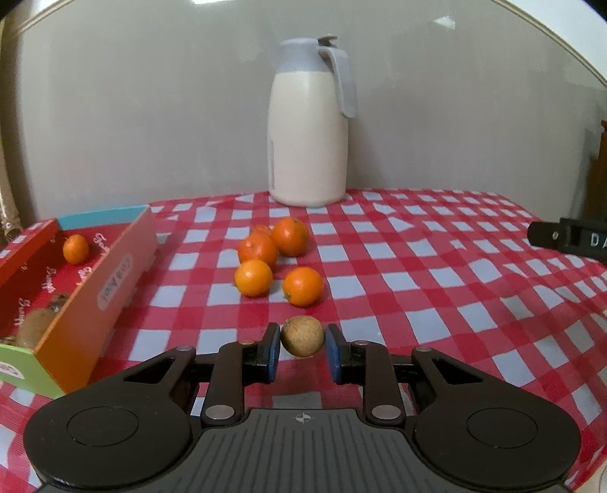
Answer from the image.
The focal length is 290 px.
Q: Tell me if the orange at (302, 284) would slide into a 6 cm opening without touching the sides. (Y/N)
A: Y.
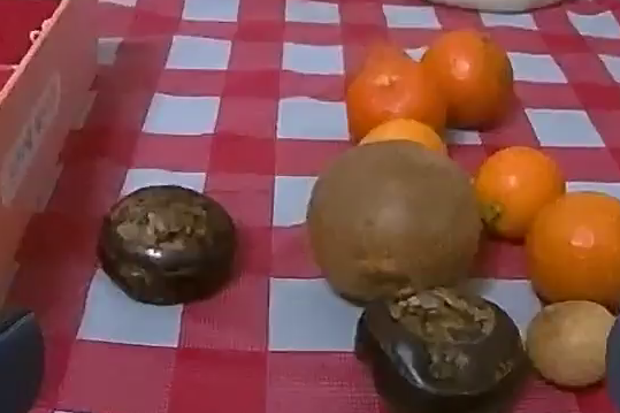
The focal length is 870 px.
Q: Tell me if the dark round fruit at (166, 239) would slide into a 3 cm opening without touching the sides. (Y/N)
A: N.
